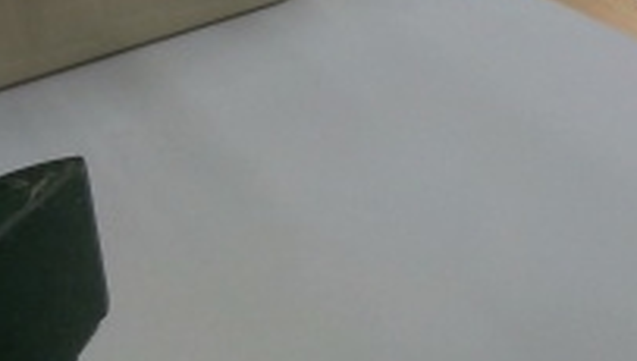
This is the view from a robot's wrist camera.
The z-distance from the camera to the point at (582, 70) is 419mm.
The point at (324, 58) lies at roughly 434mm from the camera.
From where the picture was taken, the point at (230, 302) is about 288mm away.
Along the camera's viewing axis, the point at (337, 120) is 384mm out.
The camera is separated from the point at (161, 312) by 286mm.
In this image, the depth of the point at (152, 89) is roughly 410mm.
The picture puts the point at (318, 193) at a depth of 339mm.
